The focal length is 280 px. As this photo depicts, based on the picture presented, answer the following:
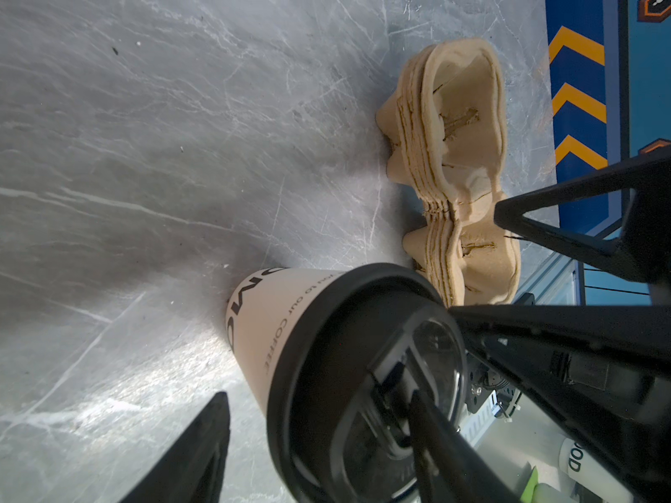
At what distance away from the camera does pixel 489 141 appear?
0.249 m

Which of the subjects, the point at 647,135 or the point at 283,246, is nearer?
the point at 283,246

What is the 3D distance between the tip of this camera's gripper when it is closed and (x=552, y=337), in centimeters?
7.9

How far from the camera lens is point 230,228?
17.8 centimetres

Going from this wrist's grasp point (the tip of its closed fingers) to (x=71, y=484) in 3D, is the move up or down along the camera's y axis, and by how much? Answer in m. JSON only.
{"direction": "down", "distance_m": 0.063}

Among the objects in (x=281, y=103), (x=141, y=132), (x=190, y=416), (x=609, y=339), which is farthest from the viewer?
(x=281, y=103)

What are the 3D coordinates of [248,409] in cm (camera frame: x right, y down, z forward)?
(-6.1, 10.3, 19.4)

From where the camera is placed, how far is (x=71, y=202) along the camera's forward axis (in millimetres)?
131

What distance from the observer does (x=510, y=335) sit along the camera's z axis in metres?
0.106

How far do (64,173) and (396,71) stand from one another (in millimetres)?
256

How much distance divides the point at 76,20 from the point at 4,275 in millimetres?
118

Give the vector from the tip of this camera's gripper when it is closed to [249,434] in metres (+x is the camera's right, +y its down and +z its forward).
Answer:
(-0.056, 0.071, 0.100)

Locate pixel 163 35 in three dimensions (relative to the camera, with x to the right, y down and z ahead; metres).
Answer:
(-0.095, -0.112, 0.149)

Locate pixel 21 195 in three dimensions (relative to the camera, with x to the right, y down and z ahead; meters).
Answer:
(-0.144, -0.024, 0.121)

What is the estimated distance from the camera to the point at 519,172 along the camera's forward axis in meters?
0.421

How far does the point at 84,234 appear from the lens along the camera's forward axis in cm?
13.5

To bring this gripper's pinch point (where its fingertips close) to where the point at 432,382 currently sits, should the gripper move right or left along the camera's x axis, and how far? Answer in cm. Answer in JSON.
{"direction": "right", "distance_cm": 3.8}

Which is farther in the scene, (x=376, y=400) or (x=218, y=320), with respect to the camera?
(x=218, y=320)

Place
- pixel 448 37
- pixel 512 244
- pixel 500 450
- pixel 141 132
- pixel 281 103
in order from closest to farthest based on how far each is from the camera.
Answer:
pixel 141 132 → pixel 281 103 → pixel 512 244 → pixel 448 37 → pixel 500 450

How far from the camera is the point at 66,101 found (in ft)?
0.418

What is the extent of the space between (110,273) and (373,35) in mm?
257

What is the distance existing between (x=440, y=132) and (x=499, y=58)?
0.891ft

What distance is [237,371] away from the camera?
18.8 centimetres

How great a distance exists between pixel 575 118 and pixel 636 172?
1.622 ft

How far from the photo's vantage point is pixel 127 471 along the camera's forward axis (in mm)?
153

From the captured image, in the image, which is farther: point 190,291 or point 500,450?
point 500,450

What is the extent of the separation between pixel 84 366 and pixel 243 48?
7.65 inches
